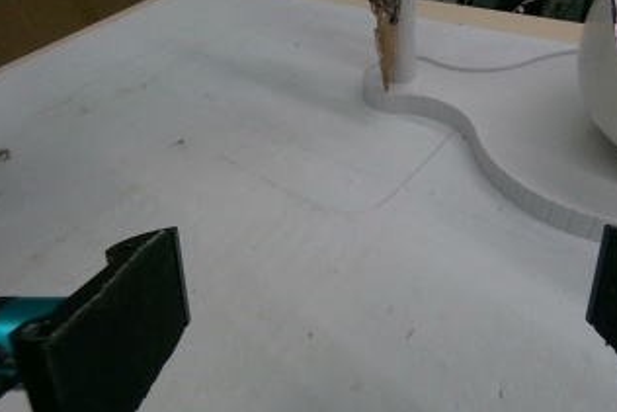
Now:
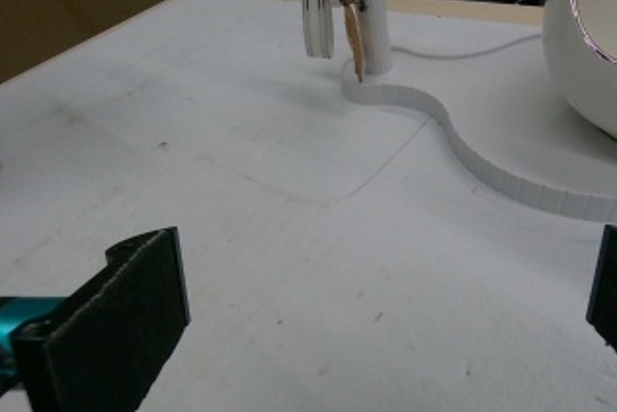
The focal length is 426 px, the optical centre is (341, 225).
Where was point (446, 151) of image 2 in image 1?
[471, 166]
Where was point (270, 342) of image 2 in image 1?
[301, 355]
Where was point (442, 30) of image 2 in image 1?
[463, 39]
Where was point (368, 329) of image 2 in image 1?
[399, 345]
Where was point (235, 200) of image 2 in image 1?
[258, 205]
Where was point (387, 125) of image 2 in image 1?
[411, 136]
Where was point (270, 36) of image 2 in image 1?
[287, 33]
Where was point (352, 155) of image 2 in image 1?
[376, 165]
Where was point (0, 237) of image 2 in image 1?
[14, 231]
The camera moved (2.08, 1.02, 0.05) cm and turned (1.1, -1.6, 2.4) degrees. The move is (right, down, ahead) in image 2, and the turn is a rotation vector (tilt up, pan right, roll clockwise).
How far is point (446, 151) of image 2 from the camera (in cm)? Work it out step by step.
Match in image 1: (471, 166)
Lens distortion: small
Without the rotation = (471, 166) rotated by (-1.1, 1.6, -2.4) degrees = (481, 168)
Parallax in x = 481 − 446 = 35 px
Pixels from centre = 481 − 341 = 140 px
Depth = (focal length × move right − pixels from centre × move ahead) / parallax = (426 × 2.08 − 140 × 0.05) / 35 = (886.08 − 7) / 35 = 879.08 / 35 = 25.1 cm
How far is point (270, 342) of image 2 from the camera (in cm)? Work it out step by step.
Match in image 1: (301, 355)
Lens distortion: small
Without the rotation = (301, 355) rotated by (-1.1, 1.6, -2.4) degrees = (318, 365)
Parallax in x = 318 − 270 = 48 px
Pixels from centre = 318 − 341 = -23 px
Depth = (focal length × move right − pixels from centre × move ahead) / parallax = (426 × 2.08 − (-23) × 0.05) / 48 = (886.08 − (-1.15)) / 48 = 887.23 / 48 = 18.5 cm
